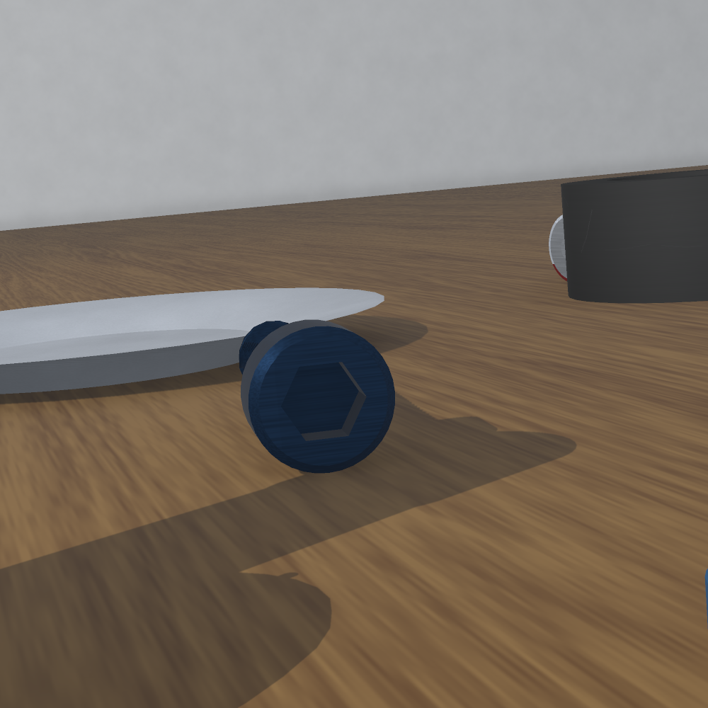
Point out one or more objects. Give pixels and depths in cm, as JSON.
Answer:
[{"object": "bolt", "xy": [315, 394], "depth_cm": 30.6}]

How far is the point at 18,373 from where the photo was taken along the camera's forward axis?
1.478 feet

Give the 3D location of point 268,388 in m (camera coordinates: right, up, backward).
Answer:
(-0.018, -0.007, -0.296)

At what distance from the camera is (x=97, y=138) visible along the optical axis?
2.80m

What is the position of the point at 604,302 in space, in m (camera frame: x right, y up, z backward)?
(0.101, 0.021, -0.582)

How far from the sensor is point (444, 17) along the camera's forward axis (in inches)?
117.53

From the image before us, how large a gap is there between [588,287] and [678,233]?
0.05m

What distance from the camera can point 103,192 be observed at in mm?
2817

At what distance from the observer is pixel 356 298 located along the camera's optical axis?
54.3 centimetres

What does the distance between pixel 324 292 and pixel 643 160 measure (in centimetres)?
268.0

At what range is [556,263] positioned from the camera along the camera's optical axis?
2.250ft

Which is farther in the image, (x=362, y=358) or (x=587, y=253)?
(x=587, y=253)

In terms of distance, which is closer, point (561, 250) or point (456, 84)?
point (561, 250)

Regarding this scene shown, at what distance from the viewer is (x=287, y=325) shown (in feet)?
1.02

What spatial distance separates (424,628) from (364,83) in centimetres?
281.5

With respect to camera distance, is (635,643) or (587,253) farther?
(587,253)

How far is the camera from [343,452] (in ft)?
0.98

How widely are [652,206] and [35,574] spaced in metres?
0.37
